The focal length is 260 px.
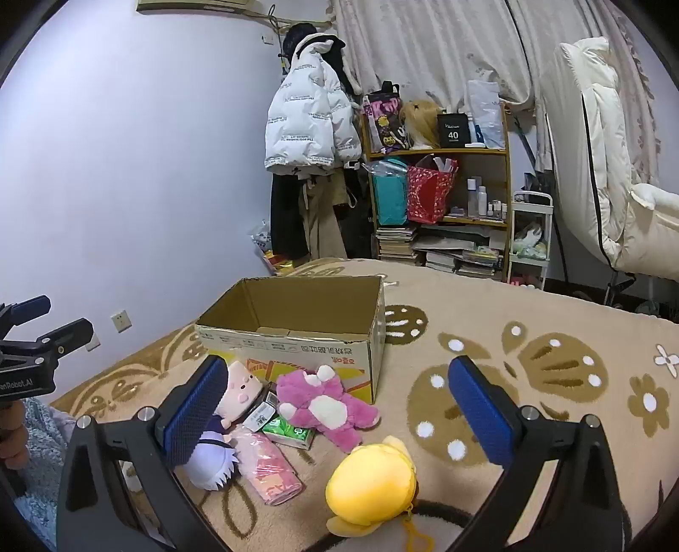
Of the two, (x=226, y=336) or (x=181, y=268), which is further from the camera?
(x=181, y=268)

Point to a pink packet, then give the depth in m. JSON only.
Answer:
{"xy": [267, 467], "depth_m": 0.219}

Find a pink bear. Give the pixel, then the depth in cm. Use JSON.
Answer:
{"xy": [326, 404], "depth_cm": 26.4}

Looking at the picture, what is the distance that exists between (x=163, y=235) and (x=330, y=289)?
1082mm

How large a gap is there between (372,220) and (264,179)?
26.70 inches

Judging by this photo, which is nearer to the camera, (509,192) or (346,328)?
(346,328)

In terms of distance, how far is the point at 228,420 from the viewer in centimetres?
26.5

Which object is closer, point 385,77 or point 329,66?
point 329,66

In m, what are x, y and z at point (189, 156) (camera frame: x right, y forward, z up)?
(-0.755, 1.055, 0.635)

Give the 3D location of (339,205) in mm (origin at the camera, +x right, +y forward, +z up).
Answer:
(4, 1367, 408)

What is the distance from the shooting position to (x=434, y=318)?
0.454 meters

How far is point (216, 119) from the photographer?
1.104 meters

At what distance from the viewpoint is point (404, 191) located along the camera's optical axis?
3.753ft

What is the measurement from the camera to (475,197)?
107.8 centimetres

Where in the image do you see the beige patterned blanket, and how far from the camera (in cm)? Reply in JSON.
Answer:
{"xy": [531, 340], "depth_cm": 34.5}

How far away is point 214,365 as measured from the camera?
0.093 m

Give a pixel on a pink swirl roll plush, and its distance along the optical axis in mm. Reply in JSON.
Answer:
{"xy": [239, 389], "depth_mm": 280}

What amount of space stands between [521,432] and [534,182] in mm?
1176

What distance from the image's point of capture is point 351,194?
1401 millimetres

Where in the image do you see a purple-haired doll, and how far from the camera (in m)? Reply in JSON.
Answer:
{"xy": [209, 461], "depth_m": 0.199}

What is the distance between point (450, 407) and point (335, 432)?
14.6cm

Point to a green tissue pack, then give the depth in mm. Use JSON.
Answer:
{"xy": [288, 432], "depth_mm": 256}

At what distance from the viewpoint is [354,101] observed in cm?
117.9
